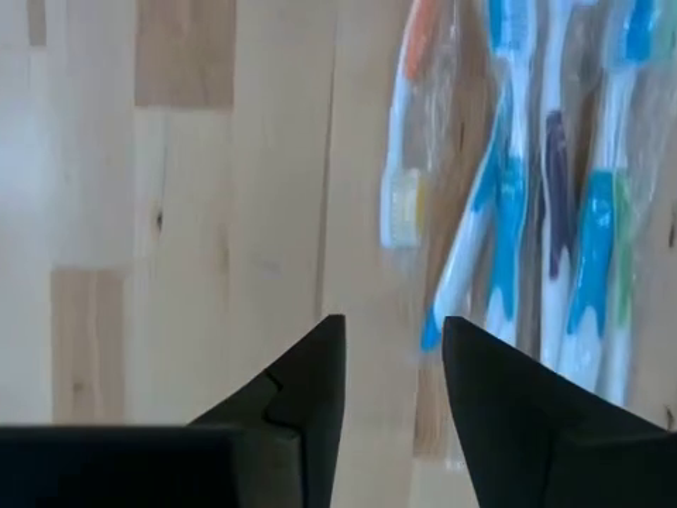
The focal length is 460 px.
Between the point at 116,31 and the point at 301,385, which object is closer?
the point at 301,385

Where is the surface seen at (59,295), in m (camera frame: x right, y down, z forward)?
(-0.133, 0.020, 0.221)

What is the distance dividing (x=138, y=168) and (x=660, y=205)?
0.218 meters

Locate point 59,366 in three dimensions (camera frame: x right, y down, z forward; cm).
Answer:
(-13.5, 5.5, 22.5)

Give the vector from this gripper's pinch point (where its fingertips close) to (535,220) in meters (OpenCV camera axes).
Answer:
(0.059, -0.031, 0.057)

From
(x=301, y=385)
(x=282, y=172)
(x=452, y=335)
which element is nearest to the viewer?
(x=301, y=385)

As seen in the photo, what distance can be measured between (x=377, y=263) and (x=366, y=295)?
0.58 inches

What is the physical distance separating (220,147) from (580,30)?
145mm

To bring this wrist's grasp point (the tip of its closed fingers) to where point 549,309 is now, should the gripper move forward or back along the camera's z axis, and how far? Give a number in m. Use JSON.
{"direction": "forward", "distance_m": 0.060}

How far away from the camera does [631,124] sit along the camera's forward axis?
15.8 cm

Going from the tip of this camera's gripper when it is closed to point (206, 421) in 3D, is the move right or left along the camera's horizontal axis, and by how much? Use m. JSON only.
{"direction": "left", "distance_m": 0.031}

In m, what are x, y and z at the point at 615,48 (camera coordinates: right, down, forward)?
(0.093, -0.069, 0.149)

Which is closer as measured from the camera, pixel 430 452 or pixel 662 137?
pixel 662 137

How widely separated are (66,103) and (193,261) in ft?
0.305

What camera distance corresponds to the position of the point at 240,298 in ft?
0.675

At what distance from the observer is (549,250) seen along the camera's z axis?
167 millimetres

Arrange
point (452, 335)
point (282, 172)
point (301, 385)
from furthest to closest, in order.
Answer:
point (282, 172), point (452, 335), point (301, 385)

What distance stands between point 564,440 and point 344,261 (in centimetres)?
14.5

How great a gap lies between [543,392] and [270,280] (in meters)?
0.149

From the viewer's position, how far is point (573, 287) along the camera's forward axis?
0.165 metres

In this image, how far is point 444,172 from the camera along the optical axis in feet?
0.602

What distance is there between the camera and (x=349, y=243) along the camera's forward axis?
195mm

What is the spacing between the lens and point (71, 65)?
0.209 metres

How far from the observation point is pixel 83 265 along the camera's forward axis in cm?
21.8

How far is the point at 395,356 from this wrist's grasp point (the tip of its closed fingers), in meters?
0.091

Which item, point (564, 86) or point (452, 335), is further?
point (564, 86)

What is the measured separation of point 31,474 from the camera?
0.037 metres
